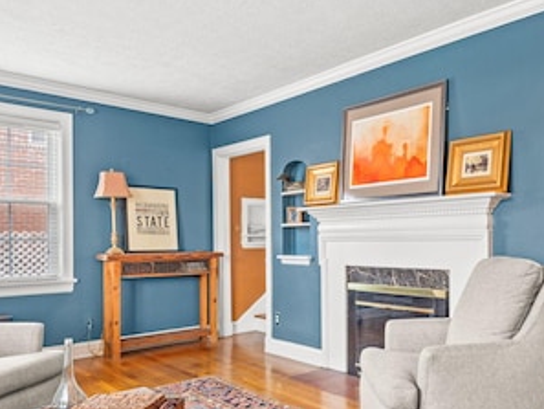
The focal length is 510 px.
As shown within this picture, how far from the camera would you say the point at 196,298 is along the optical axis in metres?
5.65

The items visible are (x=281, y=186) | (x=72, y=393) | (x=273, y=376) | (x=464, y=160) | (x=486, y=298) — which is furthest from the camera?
(x=281, y=186)

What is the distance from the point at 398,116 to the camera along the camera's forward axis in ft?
11.9

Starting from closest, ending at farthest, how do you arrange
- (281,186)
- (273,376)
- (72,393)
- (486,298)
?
(72,393) < (486,298) < (273,376) < (281,186)

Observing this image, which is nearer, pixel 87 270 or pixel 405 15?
pixel 405 15

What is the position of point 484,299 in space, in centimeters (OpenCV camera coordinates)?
(104, 47, 234)

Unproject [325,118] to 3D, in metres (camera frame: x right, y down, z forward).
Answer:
(0.48, -0.70, 4.38)

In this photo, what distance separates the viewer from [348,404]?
10.4 ft

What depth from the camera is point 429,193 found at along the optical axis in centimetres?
333

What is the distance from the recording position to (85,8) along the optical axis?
3.38 meters

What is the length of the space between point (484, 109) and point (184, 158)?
342 cm

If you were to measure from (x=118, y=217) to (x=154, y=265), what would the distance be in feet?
1.91

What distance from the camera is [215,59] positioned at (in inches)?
163

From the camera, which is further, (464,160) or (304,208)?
(304,208)

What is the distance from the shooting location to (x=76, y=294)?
5.03 m

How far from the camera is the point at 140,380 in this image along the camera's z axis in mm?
4049

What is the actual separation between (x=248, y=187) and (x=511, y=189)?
375 centimetres

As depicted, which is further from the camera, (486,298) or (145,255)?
(145,255)

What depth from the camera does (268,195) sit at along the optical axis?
500 centimetres

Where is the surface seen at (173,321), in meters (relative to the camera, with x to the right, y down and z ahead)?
(-0.96, 1.22, 5.49)

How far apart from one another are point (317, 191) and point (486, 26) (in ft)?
6.11

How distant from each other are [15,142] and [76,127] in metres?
0.48

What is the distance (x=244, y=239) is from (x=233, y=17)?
3.19m
